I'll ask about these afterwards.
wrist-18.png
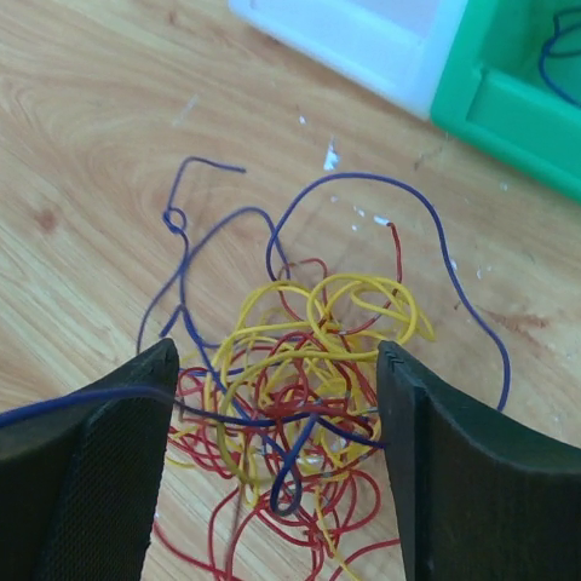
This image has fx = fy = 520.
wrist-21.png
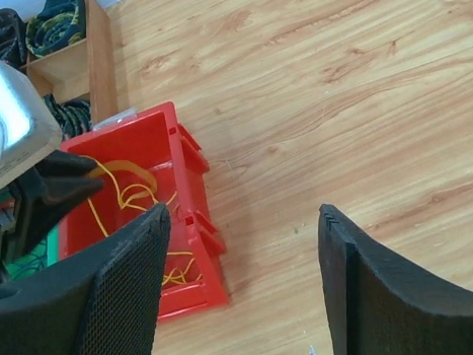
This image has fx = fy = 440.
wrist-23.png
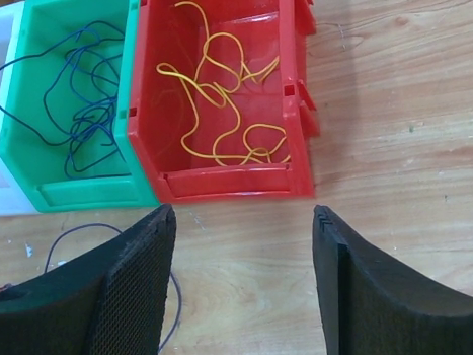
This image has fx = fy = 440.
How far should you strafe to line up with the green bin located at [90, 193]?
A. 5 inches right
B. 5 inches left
B.
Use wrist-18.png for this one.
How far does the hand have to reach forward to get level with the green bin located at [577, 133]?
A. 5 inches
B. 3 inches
B.
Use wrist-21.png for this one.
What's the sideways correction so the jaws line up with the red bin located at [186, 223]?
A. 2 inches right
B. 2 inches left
B.
